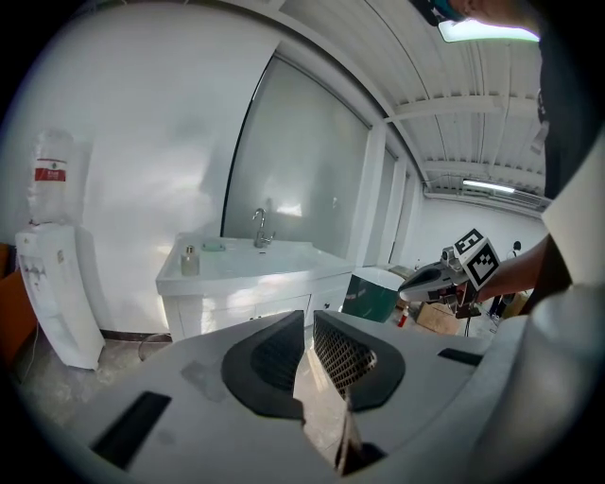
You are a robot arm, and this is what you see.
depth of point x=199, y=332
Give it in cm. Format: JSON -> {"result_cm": 41.5}
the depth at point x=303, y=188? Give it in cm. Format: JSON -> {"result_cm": 127.1}
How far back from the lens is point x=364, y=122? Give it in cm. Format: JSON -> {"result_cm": 154.9}
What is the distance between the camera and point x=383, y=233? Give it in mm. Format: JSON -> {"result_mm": 2456}
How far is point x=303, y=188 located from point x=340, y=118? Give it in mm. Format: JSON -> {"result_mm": 1026}
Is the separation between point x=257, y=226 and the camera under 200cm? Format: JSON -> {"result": true}
